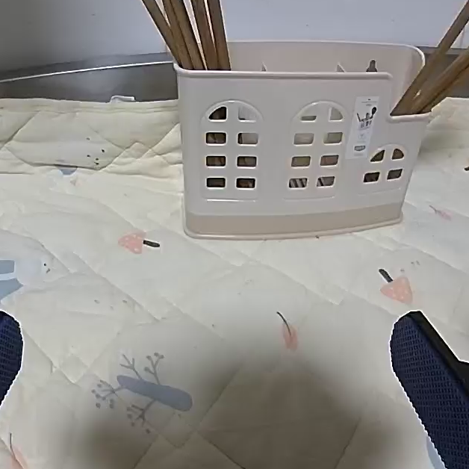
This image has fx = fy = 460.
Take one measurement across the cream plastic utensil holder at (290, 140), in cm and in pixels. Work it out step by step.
Real span: about 15.5 cm
Edge pixels: (301, 42), (310, 234)
Apparent span = sqrt((310 - 301)^2 + (234 - 42)^2) = 192 px
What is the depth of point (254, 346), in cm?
28.4
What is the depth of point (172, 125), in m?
0.40
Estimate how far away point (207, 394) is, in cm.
25.4
